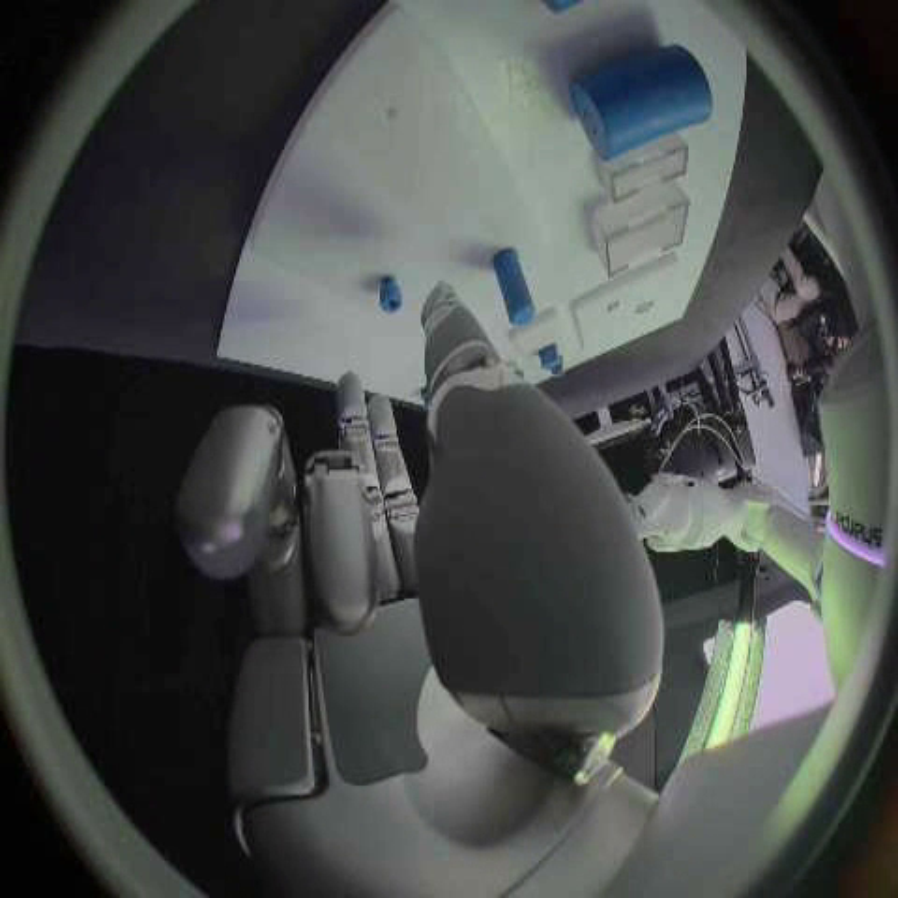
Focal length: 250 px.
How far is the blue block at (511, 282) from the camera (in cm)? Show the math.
Actual span ≈ 4.0 cm
Edge pixels: (502, 252), (525, 323)
Apparent span = √((525 - 502)² + (323 - 252)²) = 75 px
Depth = focal length × actual span / apparent span = 250 × 4.0 / 75 = 13.3 cm
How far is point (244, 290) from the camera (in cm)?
11.5
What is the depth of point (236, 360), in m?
0.17
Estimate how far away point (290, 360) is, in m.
0.19
